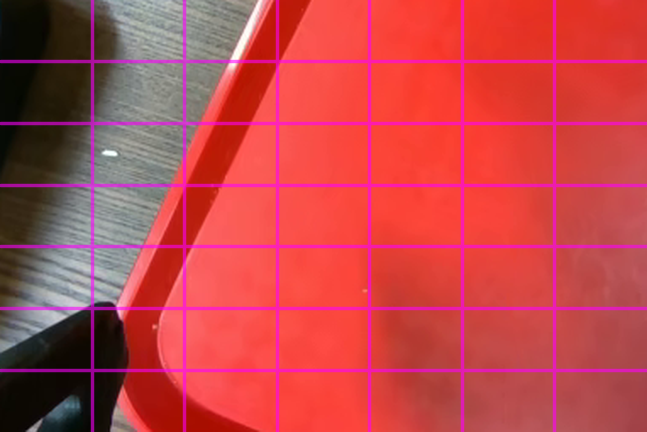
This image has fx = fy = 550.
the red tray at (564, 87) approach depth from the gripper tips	13.9 cm
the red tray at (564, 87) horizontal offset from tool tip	6.9 cm to the right
